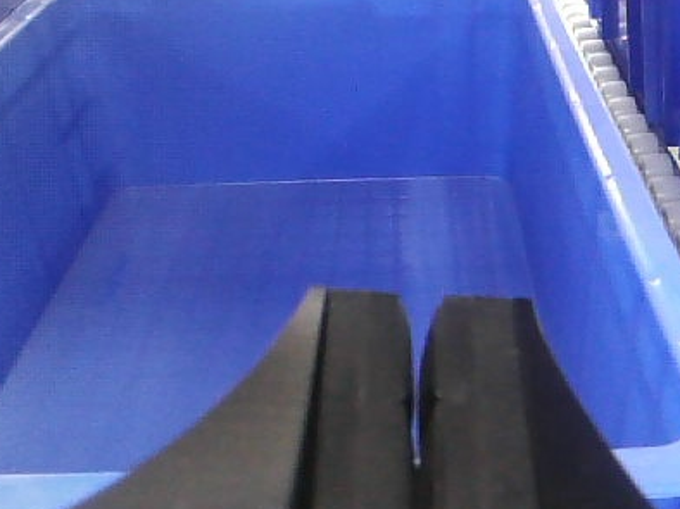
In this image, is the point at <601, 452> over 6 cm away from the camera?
Yes
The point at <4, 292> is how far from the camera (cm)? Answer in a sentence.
Looking through the camera, the point at <4, 292> is about 48.1 cm away.
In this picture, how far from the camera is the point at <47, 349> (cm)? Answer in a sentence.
Along the camera's viewing axis, the point at <47, 349> is 50.5 cm out.
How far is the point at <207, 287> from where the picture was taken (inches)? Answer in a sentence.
The distance from the camera to the point at <207, 287> is 21.4 in.
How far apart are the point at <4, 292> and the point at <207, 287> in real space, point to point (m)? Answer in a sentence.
Measured in 3D, the distance from the point at <4, 292> to the point at <207, 287> is 0.116 m.
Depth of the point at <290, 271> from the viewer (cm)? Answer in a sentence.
The distance between the lens and the point at <290, 271> is 54.8 cm.
